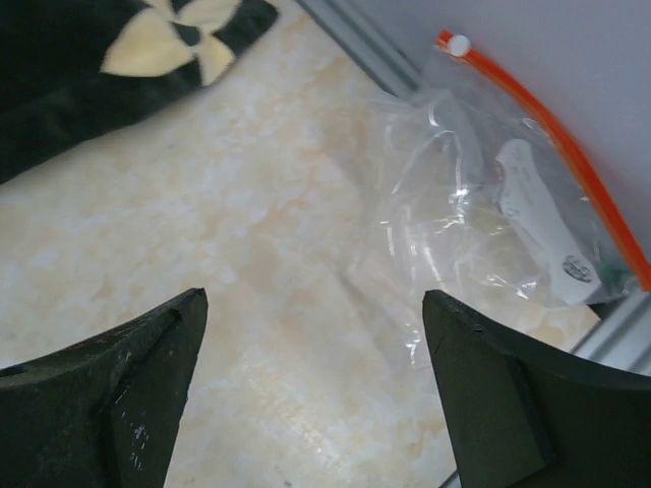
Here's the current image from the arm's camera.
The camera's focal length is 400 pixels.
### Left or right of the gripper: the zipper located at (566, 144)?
Right, no doubt.

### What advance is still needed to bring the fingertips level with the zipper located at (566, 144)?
17.2 centimeters forward.

